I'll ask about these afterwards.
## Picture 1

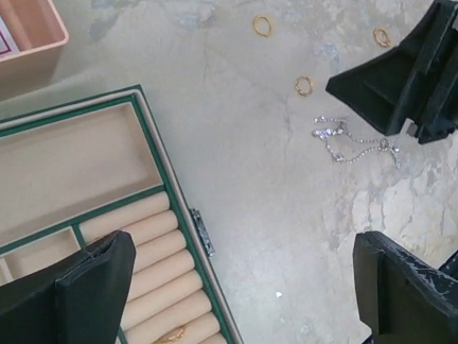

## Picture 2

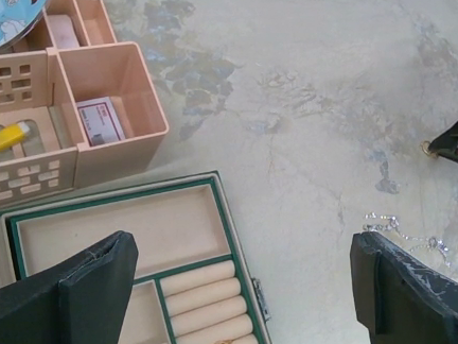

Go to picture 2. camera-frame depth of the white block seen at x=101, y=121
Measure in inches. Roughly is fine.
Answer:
16
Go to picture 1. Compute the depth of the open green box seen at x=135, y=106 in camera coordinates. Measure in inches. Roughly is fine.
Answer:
13
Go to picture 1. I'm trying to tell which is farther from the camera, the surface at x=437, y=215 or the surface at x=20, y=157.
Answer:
surface at x=437, y=215
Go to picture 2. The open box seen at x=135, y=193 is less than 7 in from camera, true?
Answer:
No.
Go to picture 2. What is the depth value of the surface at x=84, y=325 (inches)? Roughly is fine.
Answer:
4
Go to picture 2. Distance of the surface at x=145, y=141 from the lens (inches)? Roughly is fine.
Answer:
14
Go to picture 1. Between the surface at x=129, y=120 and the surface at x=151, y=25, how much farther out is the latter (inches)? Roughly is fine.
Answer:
3
